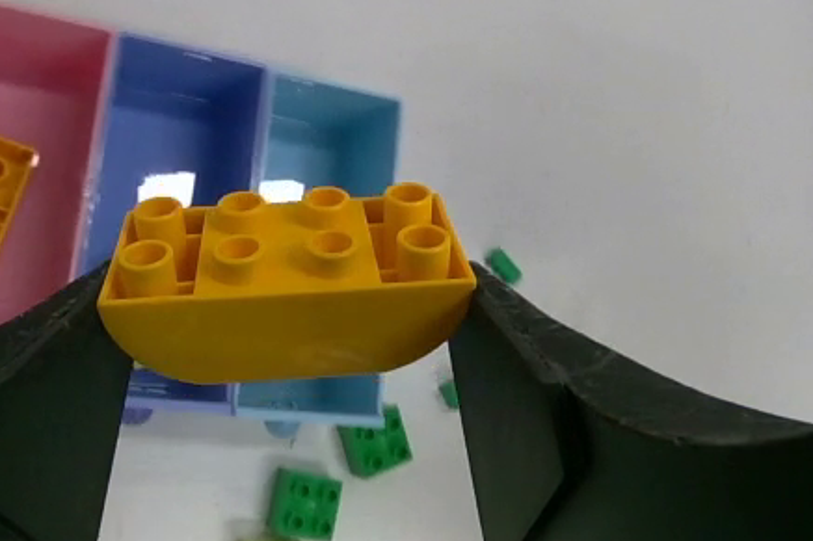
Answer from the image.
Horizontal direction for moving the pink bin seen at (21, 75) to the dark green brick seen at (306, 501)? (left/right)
Right
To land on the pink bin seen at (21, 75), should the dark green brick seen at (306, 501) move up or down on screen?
Up
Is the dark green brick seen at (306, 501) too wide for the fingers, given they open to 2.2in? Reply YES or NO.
NO
